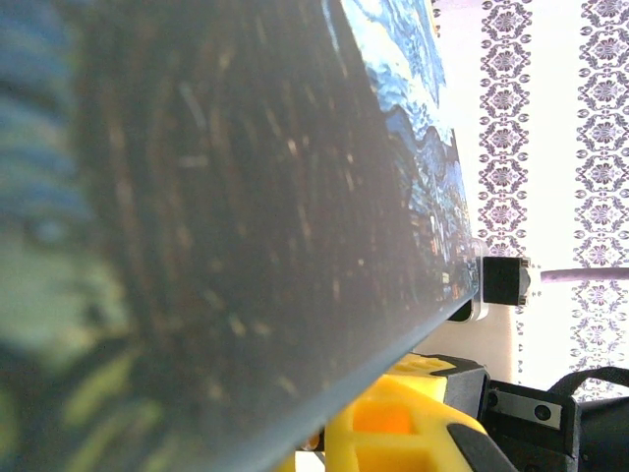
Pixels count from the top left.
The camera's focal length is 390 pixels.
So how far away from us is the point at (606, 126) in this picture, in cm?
56.0 centimeters.
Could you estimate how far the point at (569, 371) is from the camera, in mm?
583 millimeters.
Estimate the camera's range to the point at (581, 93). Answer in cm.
57.0 centimeters.
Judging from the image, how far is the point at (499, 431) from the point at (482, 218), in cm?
51.0 centimeters.
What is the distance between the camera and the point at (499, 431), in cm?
16.2 centimeters.
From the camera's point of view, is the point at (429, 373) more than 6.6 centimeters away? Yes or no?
Yes.
